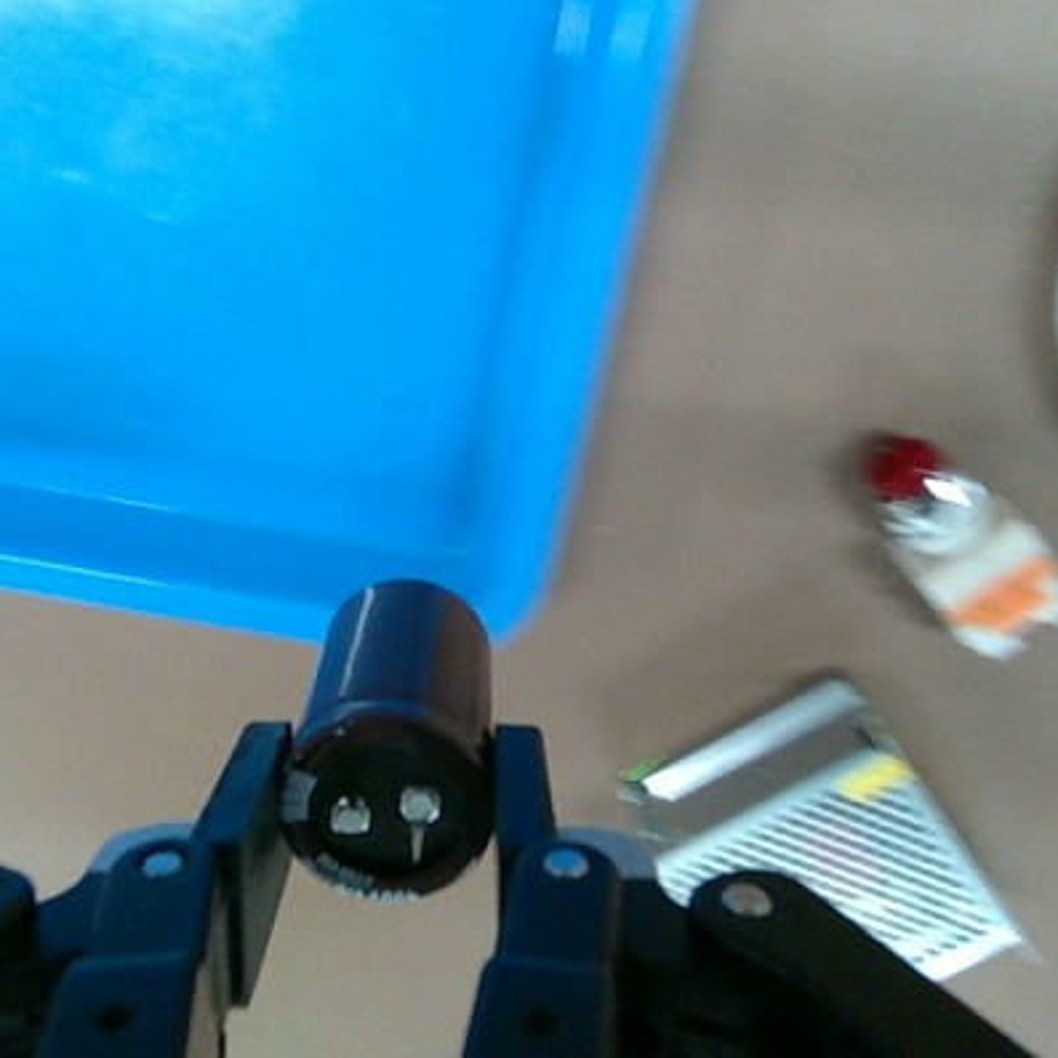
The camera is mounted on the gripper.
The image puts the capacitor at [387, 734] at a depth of 0.136 meters.
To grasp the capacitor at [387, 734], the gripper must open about 0.027 meters.
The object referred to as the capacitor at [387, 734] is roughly 0.050 meters long.
